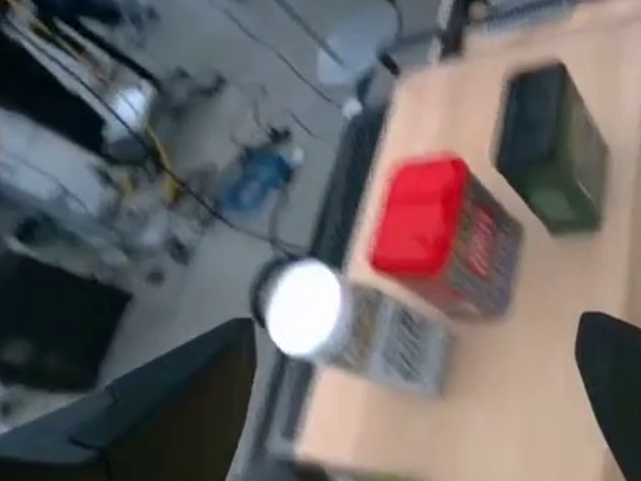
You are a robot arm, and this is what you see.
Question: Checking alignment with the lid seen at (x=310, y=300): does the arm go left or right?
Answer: left

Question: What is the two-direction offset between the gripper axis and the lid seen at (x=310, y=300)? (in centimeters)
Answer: left: 4.2; down: 5.7

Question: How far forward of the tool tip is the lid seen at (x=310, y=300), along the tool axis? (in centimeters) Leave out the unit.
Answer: 13.8

